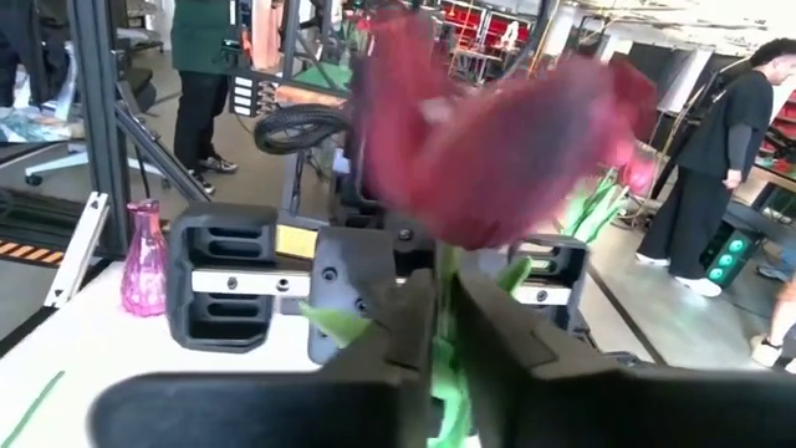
Compared with the fingertips, the bloom located at (499, 137) sits off to the side by 0.4 in right.
To point straight at the bloom located at (499, 137), the robot's hand shifts in its camera picture up.
The range from the camera to the bloom located at (499, 137) is 3.4 in.
